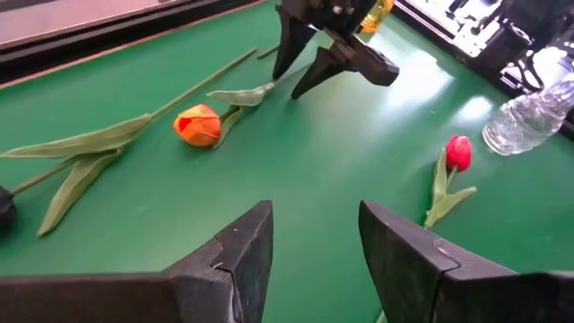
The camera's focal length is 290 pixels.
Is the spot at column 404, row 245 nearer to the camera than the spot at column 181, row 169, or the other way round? spot at column 404, row 245
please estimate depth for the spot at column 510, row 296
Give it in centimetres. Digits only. 4.1
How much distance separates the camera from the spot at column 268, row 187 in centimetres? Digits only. 26.8
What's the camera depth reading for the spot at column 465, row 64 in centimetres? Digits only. 57.6
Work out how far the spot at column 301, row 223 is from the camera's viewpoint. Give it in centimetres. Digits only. 25.8
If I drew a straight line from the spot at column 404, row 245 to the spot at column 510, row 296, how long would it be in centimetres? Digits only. 3.0
